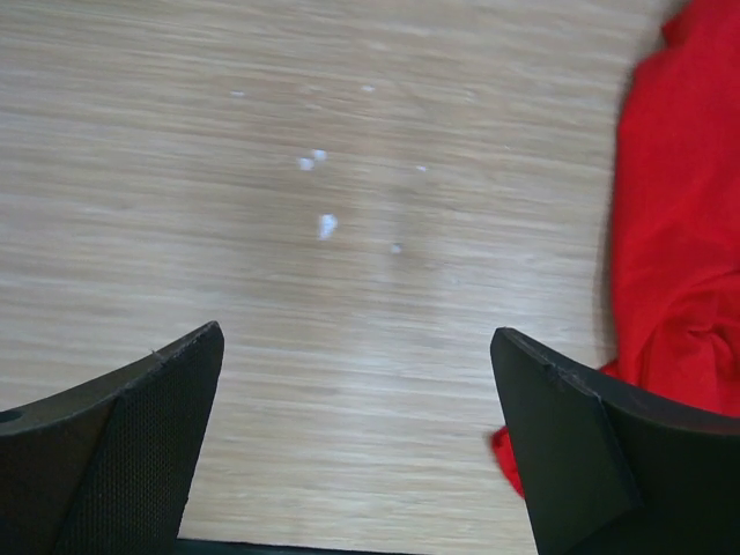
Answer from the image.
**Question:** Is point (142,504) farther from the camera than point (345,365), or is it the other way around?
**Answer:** point (345,365)

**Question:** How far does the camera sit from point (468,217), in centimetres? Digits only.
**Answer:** 29.6

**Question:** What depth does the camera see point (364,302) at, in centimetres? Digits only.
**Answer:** 29.8

